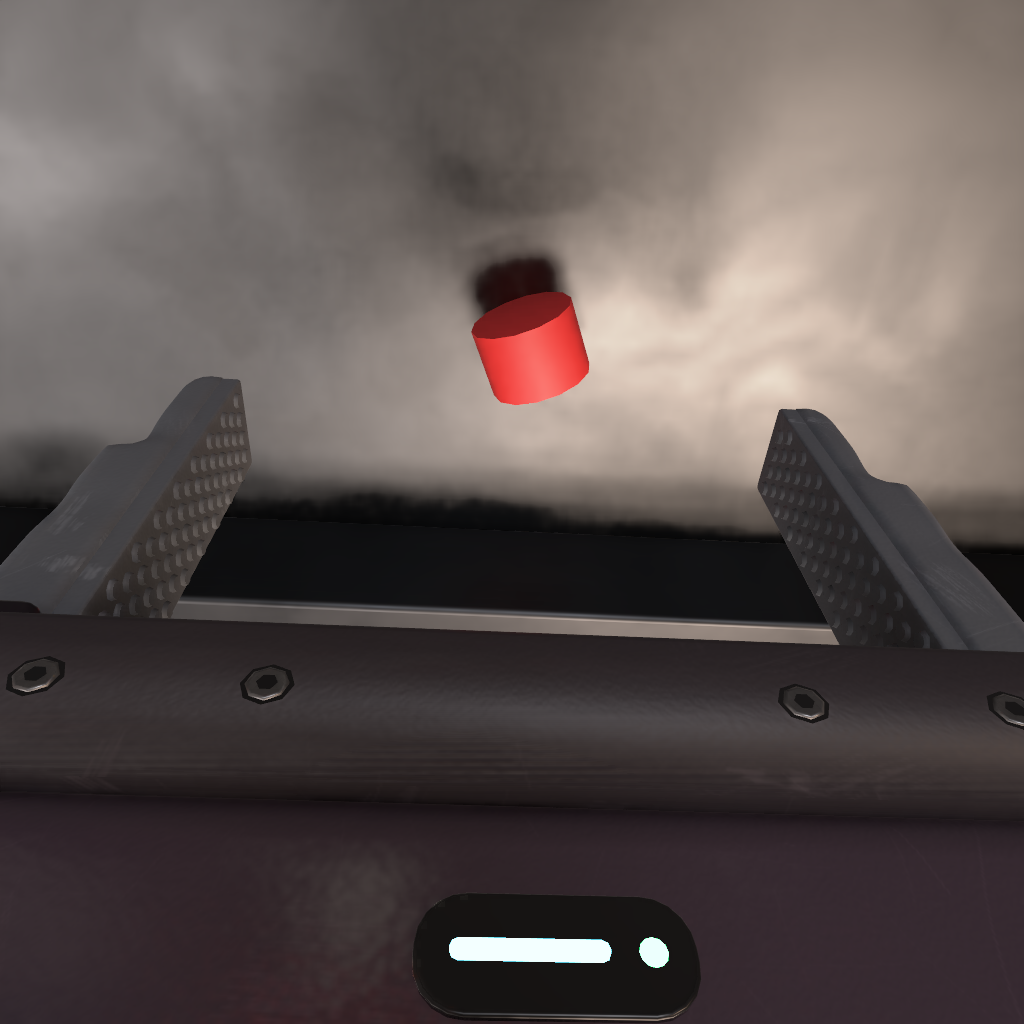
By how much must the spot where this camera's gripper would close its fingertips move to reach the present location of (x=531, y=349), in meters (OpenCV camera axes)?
(0.005, -0.022, 0.018)

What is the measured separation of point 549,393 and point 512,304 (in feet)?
0.092

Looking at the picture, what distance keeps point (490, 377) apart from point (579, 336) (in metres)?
0.024

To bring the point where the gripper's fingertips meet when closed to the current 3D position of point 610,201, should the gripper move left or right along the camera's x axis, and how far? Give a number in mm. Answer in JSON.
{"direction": "right", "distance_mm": 24}

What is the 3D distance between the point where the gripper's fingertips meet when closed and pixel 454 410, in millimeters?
59

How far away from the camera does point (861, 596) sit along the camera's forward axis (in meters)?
0.123

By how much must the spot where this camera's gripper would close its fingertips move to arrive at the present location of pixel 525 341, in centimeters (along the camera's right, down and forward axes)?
(0.3, -2.4, 1.7)

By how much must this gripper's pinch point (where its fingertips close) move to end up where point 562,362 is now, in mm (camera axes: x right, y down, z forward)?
(12, -20, 22)

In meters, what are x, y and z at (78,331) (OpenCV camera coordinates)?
(-0.115, -0.048, 0.204)

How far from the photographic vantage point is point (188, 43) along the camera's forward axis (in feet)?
0.551

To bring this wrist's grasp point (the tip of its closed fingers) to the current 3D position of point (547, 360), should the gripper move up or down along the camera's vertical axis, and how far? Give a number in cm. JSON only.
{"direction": "up", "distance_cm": 2.0}

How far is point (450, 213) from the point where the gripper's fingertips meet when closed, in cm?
6.4

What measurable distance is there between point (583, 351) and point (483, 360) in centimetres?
2.5

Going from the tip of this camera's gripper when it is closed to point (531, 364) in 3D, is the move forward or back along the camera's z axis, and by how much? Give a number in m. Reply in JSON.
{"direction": "forward", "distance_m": 0.020}

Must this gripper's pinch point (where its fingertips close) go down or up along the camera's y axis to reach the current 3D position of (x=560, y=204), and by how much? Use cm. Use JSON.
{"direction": "up", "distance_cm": 5.9}

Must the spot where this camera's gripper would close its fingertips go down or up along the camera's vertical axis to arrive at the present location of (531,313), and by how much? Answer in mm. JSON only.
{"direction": "up", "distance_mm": 32}

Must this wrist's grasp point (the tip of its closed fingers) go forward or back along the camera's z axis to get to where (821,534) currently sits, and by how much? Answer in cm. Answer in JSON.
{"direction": "back", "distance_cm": 2.5}

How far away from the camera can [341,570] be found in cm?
21.8

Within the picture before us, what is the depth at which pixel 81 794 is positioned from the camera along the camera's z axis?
0.203 feet

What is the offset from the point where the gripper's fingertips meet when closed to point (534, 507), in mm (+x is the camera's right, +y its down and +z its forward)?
(7, 15, 74)
